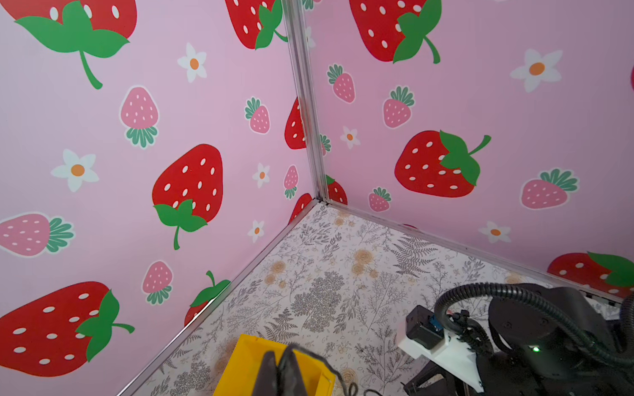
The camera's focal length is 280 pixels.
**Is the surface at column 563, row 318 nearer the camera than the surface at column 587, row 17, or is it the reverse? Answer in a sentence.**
Out of the surface at column 563, row 318 and the surface at column 587, row 17, closest to the camera is the surface at column 563, row 318.

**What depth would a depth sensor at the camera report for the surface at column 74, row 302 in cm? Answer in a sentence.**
The surface at column 74, row 302 appears at a camera distance of 45.0 centimeters.

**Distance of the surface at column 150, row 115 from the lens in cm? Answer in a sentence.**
Along the camera's viewing axis, the surface at column 150, row 115 is 48.4 centimeters out.

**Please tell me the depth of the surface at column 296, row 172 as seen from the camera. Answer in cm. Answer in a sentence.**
The estimated depth of the surface at column 296, row 172 from the camera is 86.9 centimeters.

